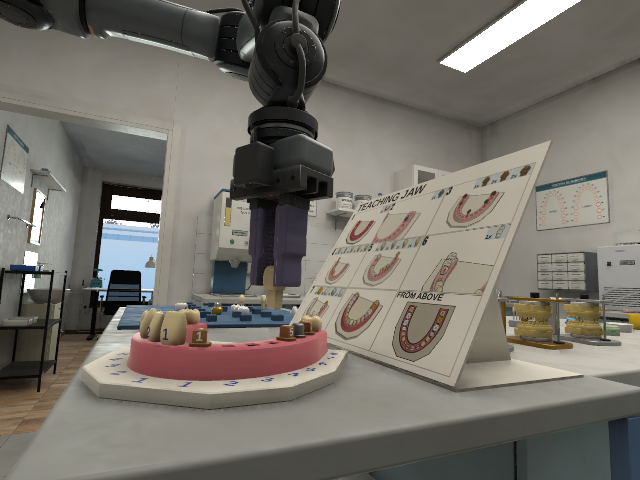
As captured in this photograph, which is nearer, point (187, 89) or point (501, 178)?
point (501, 178)

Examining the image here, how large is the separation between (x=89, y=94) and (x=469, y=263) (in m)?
2.97

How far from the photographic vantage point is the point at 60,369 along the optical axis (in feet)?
12.71

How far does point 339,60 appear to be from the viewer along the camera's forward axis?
3.09 metres

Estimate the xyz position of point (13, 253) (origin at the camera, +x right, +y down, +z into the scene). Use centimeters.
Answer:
(-275.6, 12.1, 335.1)

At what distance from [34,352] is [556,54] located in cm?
534.5

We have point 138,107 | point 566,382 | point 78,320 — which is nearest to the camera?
point 566,382

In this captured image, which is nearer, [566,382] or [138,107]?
[566,382]

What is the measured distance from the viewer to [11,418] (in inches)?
99.73

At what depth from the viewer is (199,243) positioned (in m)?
2.79

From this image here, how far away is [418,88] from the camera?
347.3cm

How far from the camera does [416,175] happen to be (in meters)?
3.38

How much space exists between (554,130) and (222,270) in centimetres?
323.7

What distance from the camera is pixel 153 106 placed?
108.09 inches

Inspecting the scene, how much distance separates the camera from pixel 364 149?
3528 mm

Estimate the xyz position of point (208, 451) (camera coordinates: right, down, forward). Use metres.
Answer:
(-0.060, 0.114, 0.201)

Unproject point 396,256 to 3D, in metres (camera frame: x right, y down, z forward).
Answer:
(0.112, 0.024, 0.546)

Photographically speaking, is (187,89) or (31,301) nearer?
(187,89)

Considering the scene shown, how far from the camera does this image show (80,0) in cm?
55.5

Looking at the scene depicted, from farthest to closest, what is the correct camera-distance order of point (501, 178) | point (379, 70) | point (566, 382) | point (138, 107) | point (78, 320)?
1. point (78, 320)
2. point (379, 70)
3. point (138, 107)
4. point (501, 178)
5. point (566, 382)

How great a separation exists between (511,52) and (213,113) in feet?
7.78

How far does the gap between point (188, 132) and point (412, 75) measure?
6.435ft

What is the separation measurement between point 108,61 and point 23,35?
49.0 cm
